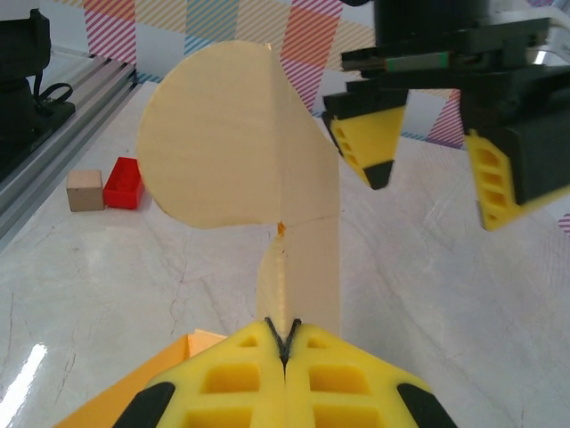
viewer distance to the surface at (386, 114) - 9.8in
estimated depth of the surface at (89, 187) - 13.2in
distance camera to the surface at (423, 238) - 17.5in
